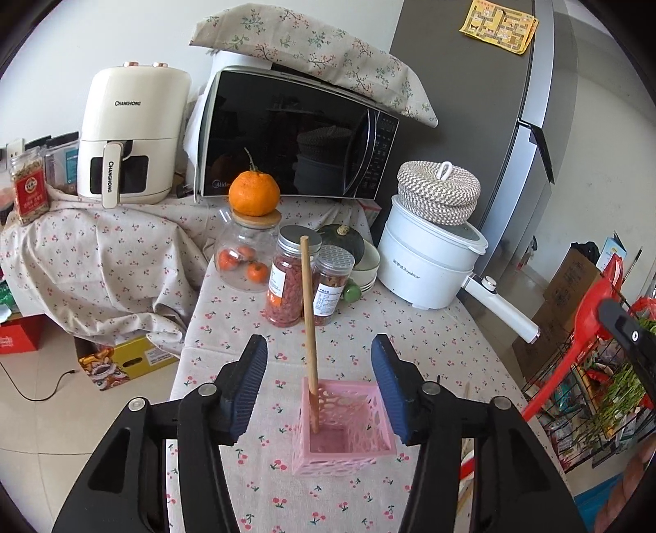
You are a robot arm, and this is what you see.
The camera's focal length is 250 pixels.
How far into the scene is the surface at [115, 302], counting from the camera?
Roughly 39.7 centimeters.

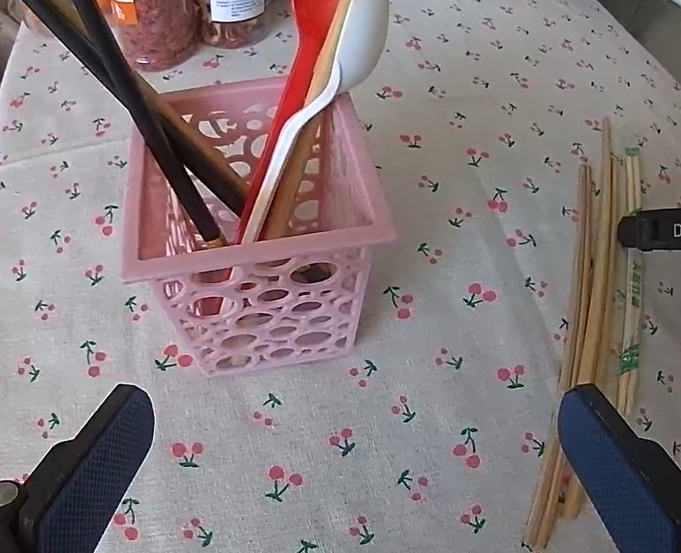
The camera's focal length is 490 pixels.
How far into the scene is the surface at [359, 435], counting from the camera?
Roughly 20.4 centimeters.

